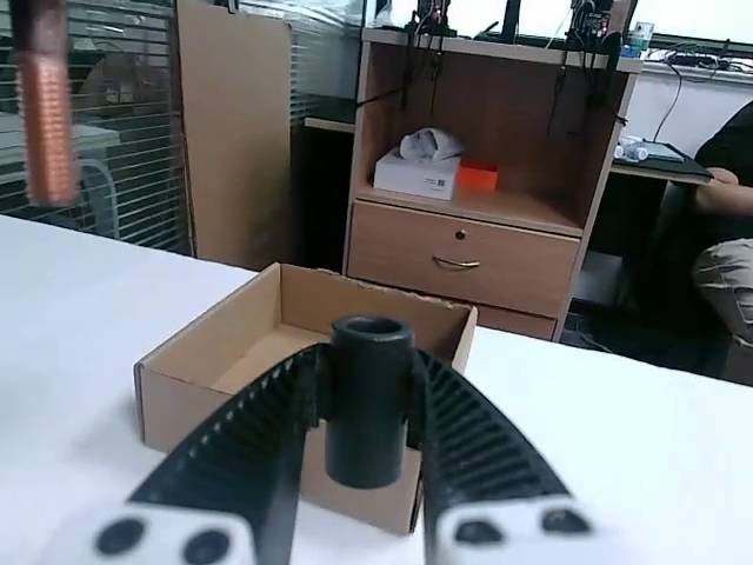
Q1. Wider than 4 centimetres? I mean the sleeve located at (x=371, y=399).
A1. nope

